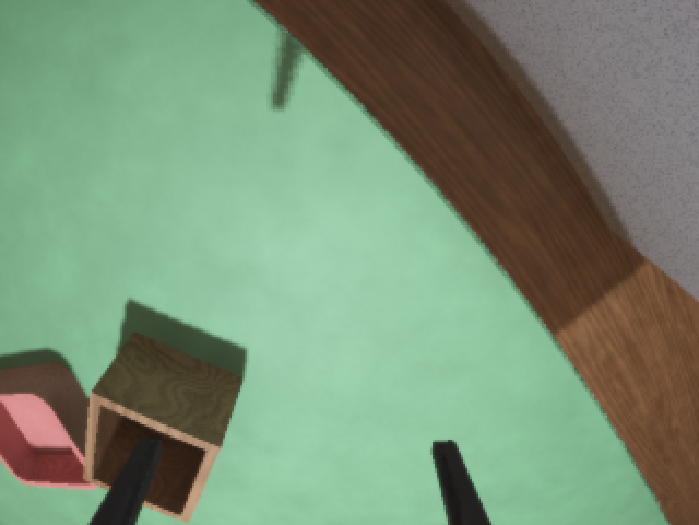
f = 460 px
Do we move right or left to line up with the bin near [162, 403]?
left

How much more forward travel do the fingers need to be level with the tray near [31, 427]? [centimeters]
about 18.0cm

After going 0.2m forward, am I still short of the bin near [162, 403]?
no

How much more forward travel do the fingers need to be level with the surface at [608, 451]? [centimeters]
about 15.1cm

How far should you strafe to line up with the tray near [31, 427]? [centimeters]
left 27.4cm

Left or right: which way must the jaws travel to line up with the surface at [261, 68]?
left

